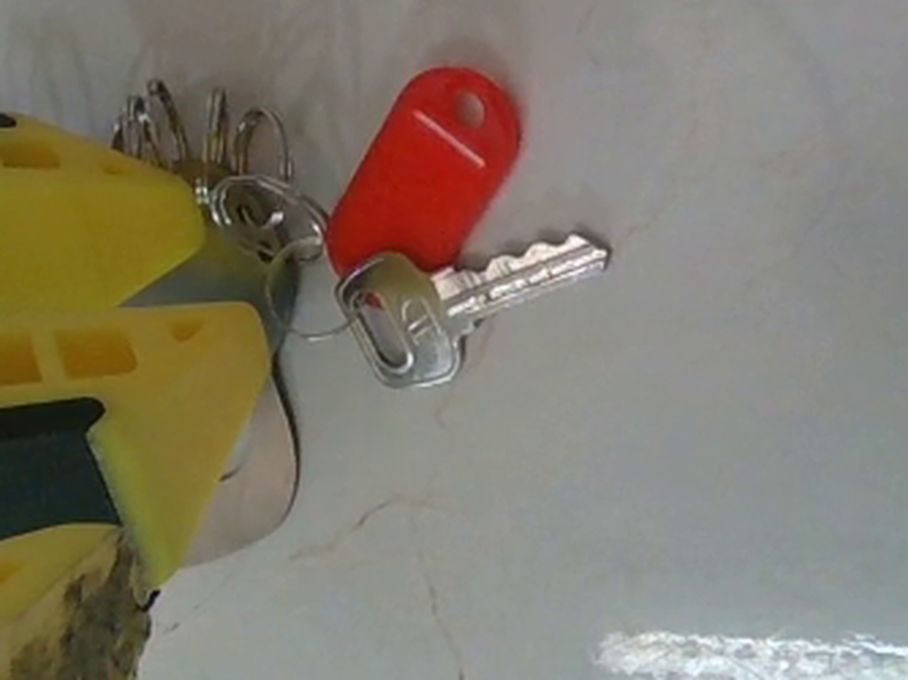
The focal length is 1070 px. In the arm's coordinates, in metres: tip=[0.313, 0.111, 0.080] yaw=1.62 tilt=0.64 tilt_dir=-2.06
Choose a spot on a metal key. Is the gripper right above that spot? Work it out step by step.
Metal key: pixel (414, 319)
Going straight down, the gripper lands at: (807, 373)
Gap right in the image ~ -0.069 m
Gap up in the image ~ -0.003 m
Image right, in the arm's axes = (cos(yaw), sin(yaw)) = (cos(1.62), sin(1.62)) = (-0.049, 0.999)
Image up, in the arm's axes = (-sin(yaw), cos(yaw)) = (-0.999, -0.049)
Move = gap right * image right + gap up * image up = -0.069 * (-0.049, 0.999) + (-0.003) * (-0.999, -0.049) = (0.006, -0.069) m
Target = tip + move = (0.313, 0.111) + (0.006, -0.069) = (0.319, 0.042) m
Distance to move = sqrt(0.006**2 + (-0.069)**2) = 0.069 m
Lined up (within 0.02 m)? 0.069 >= 0.02, so no
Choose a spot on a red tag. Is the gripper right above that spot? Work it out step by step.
Red tag: pixel (439, 159)
Going straight down, the gripper lands at: (807, 373)
Gap right in the image ~ -0.060 m
Gap up in the image ~ 0.027 m
Image right, in the arm's axes = (cos(yaw), sin(yaw)) = (cos(1.62), sin(1.62)) = (-0.049, 0.999)
Image up, in the arm's axes = (-sin(yaw), cos(yaw)) = (-0.999, -0.049)
Move = gap right * image right + gap up * image up = -0.060 * (-0.049, 0.999) + 0.027 * (-0.999, -0.049) = (-0.024, -0.061) m
Target = tip + move = (0.313, 0.111) + (-0.024, -0.061) = (0.289, 0.050) m
Distance to move = sqrt((-0.024)**2 + (-0.061)**2) = 0.066 m
Lined up (within 0.02 m)? 0.066 >= 0.02, so no
